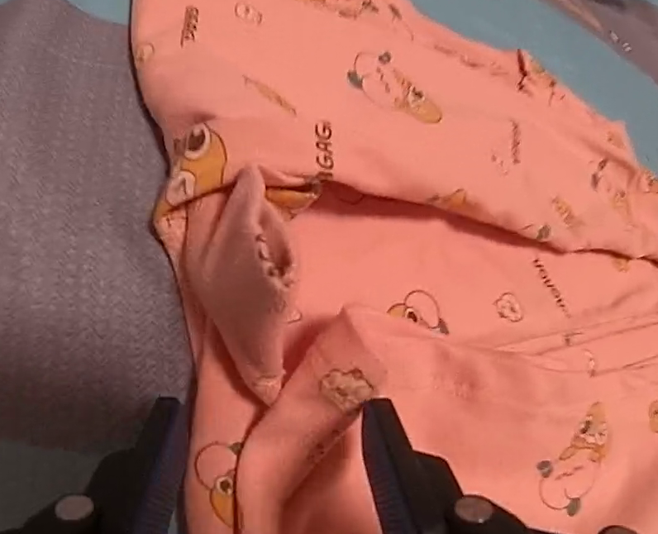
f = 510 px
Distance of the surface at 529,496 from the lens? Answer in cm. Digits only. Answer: 15.8
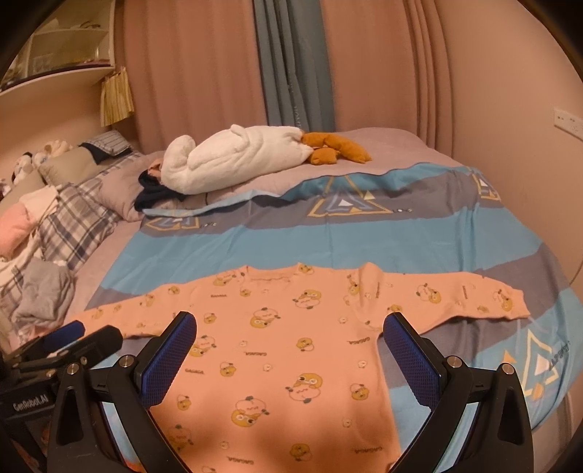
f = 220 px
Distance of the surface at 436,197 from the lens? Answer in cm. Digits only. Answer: 57.3
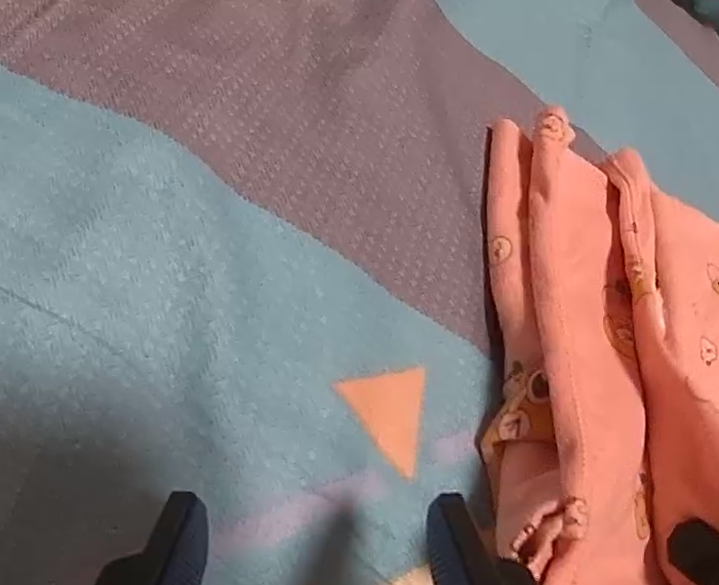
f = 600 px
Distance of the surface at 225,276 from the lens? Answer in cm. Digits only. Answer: 17.0
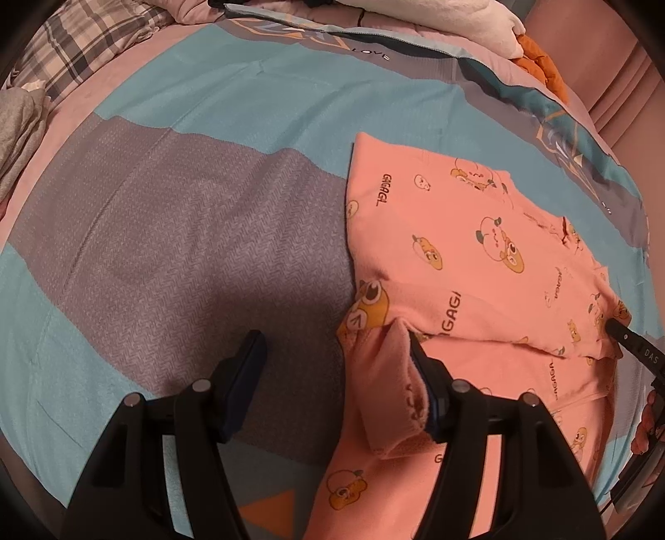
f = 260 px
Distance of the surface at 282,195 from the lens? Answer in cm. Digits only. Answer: 14.5
